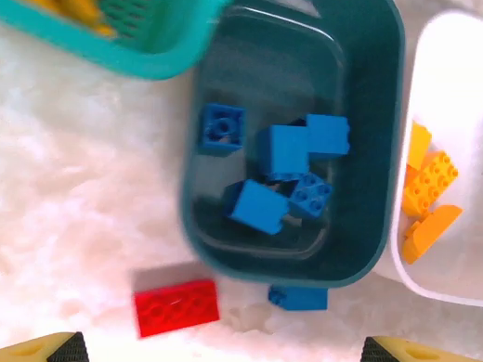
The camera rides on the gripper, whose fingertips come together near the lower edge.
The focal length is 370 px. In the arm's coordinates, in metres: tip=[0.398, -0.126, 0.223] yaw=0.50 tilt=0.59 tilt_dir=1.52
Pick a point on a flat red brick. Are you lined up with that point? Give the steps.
Flat red brick: at (176, 307)
Spot straight below the gripper: (137, 272)
Gap right in the picture ≈ 0.027 m
Gap up in the picture ≈ -0.026 m
Picture right, in the arm's axes = (cos(yaw), sin(yaw)) = (cos(0.50), sin(0.50)) = (0.878, 0.479)
Picture up, in the arm's axes = (-sin(yaw), cos(yaw)) = (-0.479, 0.878)
Move = gap right * picture right + gap up * picture up = 0.027 * (0.878, 0.479) + (-0.026) * (-0.479, 0.878) = (0.036, -0.010) m
Goal = tip + move = (0.398, -0.126) + (0.036, -0.010) = (0.434, -0.136) m
Distance to move = sqrt(0.036^2 + (-0.010)^2) = 0.037 m
Lined up (within 0.02 m)? 0.037 >= 0.02, so no
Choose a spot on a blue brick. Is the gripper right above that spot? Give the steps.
Blue brick: at (297, 297)
Spot straight below the gripper: (137, 272)
Gap right in the picture ≈ 0.124 m
Gap up in the picture ≈ -0.021 m
Picture right, in the arm's axes = (cos(yaw), sin(yaw)) = (cos(0.50), sin(0.50)) = (0.878, 0.479)
Picture up, in the arm's axes = (-sin(yaw), cos(yaw)) = (-0.479, 0.878)
Move = gap right * picture right + gap up * picture up = 0.124 * (0.878, 0.479) + (-0.021) * (-0.479, 0.878) = (0.119, 0.041) m
Goal = tip + move = (0.398, -0.126) + (0.119, 0.041) = (0.517, -0.085) m
Distance to move = sqrt(0.119^2 + 0.041^2) = 0.126 m
Lined up (within 0.02 m)? 0.126 >= 0.02, so no
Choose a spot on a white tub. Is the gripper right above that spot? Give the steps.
White tub: at (478, 114)
Spot straight below the gripper: (137, 272)
Gap right in the picture ≈ 0.353 m
Gap up in the picture ≈ 0.157 m
Picture right, in the arm's axes = (cos(yaw), sin(yaw)) = (cos(0.50), sin(0.50)) = (0.878, 0.479)
Picture up, in the arm's axes = (-sin(yaw), cos(yaw)) = (-0.479, 0.878)
Move = gap right * picture right + gap up * picture up = 0.353 * (0.878, 0.479) + 0.157 * (-0.479, 0.878) = (0.235, 0.307) m
Goal = tip + move = (0.398, -0.126) + (0.235, 0.307) = (0.633, 0.181) m
Distance to move = sqrt(0.235^2 + 0.307^2) = 0.387 m
Lined up (within 0.02 m)? 0.387 >= 0.02, so no
